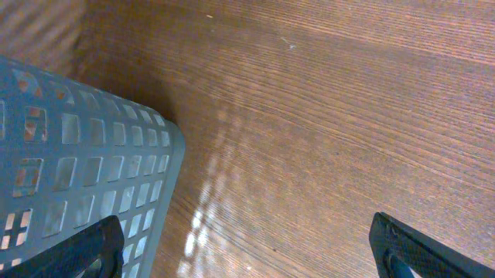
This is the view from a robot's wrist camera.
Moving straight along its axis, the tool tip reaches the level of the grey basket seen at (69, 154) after 8.7 cm.
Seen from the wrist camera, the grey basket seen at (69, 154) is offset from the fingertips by 12.9 cm to the left.
